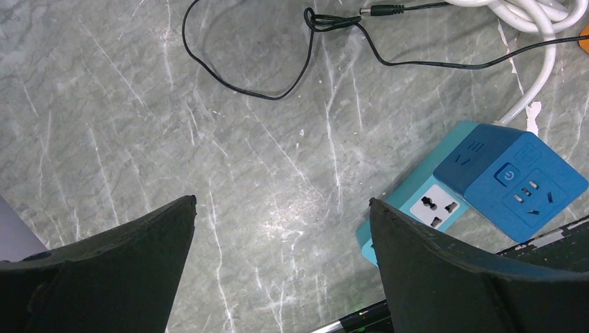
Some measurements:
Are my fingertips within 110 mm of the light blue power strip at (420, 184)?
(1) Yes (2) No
2
